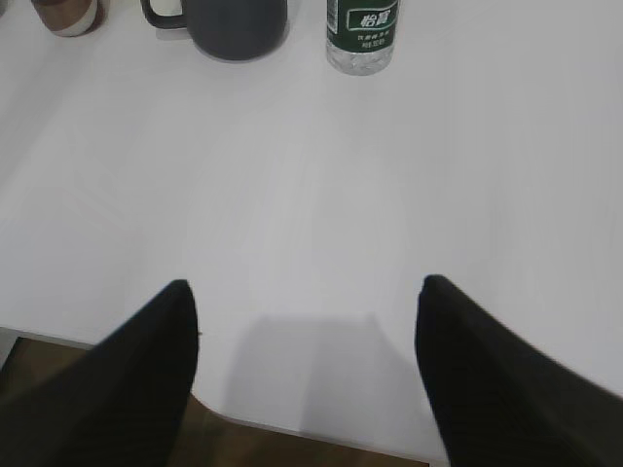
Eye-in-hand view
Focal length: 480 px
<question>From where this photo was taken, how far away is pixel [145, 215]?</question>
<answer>31.9 centimetres</answer>
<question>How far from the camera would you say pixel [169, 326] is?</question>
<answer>9.8 centimetres</answer>
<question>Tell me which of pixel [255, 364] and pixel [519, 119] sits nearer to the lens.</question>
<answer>pixel [255, 364]</answer>
